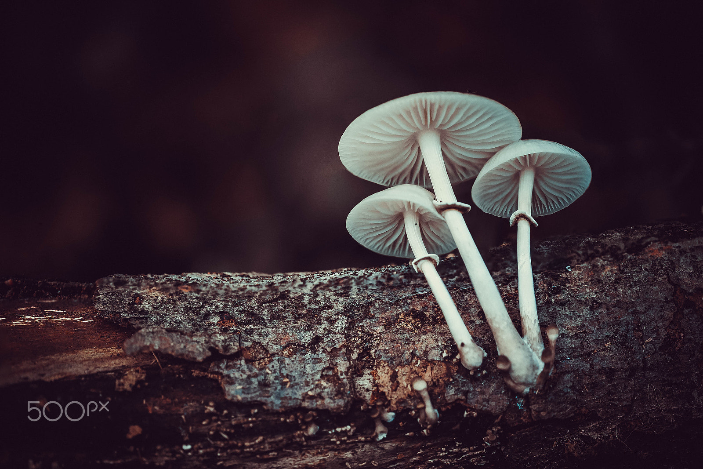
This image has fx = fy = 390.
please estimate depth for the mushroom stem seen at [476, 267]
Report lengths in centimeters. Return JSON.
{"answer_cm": 9.7}

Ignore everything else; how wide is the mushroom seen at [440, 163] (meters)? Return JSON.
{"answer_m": 0.042}

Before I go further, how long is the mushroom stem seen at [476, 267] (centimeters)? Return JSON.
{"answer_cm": 6.6}

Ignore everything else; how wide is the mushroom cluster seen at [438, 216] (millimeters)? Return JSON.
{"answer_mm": 60}

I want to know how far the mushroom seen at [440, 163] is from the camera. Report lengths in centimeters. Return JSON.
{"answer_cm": 10.7}

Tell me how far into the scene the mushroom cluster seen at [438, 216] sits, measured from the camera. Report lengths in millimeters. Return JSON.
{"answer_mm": 109}

